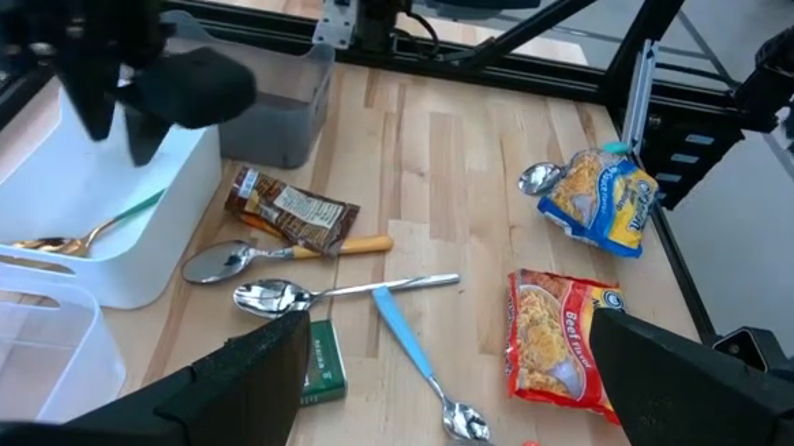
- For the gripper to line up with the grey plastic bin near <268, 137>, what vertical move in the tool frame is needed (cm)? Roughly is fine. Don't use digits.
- One centimetre up
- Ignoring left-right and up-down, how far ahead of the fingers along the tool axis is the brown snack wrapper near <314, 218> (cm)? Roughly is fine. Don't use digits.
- Thirty-three centimetres
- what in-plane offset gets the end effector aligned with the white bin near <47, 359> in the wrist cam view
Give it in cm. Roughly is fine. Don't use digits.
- Twenty-nine centimetres to the left, thirteen centimetres down
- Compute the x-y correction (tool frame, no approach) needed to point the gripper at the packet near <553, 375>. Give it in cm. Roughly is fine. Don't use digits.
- Ten centimetres to the right, sixteen centimetres down
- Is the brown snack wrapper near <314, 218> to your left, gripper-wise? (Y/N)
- Y
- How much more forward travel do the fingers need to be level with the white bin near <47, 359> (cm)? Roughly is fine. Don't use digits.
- Eighteen centimetres
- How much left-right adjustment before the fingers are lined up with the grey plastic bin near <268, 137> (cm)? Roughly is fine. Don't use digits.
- Sixteen centimetres to the left
